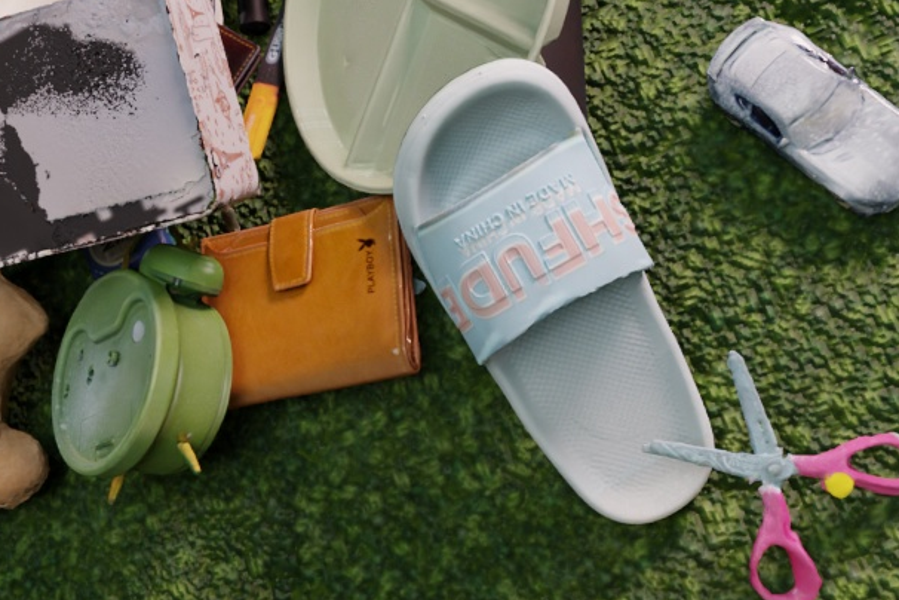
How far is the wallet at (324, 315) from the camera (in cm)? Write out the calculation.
Endpoints: (210, 304), (412, 266)
Physical size ≈ 11.7 cm
Size in pixels = sqrt((412 - 210)^2 + (304 - 266)^2) = 206 px
Focal length ≈ 1360 px
Distance from the camera = focal length * physical size / size in pixels = 1360 * 11.7 / 206 = 77.2 cm
